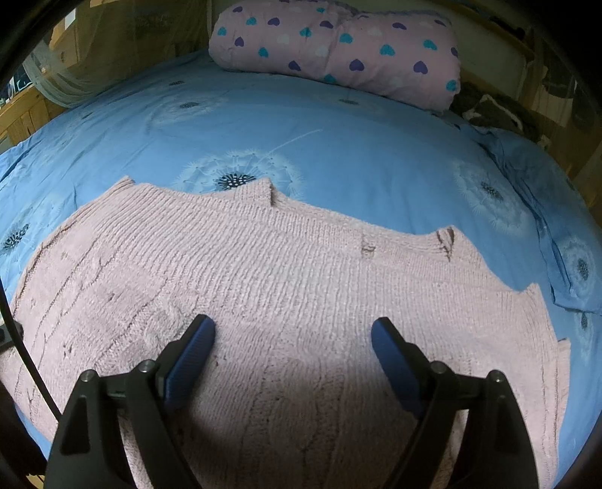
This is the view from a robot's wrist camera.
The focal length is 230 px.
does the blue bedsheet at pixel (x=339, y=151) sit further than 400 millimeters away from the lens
No.
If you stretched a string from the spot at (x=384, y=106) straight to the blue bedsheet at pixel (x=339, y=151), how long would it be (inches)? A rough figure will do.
Estimated: 15 inches.
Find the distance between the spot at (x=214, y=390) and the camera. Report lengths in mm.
The camera is 93 millimeters from the spot at (x=214, y=390).
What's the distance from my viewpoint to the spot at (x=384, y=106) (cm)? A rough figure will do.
Somewhere near 48 centimeters.
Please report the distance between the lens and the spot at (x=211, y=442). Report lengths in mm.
Close to 77 millimeters.
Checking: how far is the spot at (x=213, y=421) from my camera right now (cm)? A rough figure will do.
Estimated at 8 centimeters.
